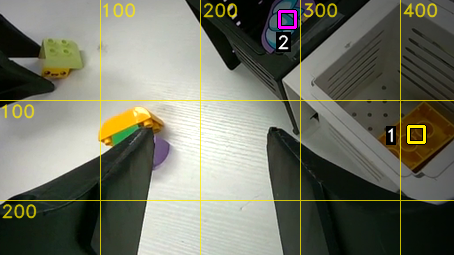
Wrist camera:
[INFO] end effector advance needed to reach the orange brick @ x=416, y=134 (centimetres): 6.1
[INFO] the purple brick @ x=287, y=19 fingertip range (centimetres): 17.3
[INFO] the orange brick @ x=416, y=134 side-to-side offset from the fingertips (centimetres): right by 15.3
